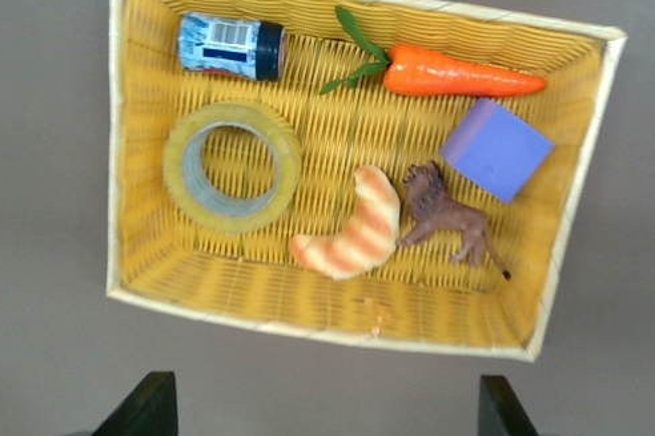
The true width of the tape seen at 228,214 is 0.113 metres.
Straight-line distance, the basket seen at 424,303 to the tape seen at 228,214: 0.201 metres.
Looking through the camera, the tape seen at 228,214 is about 0.447 metres away.
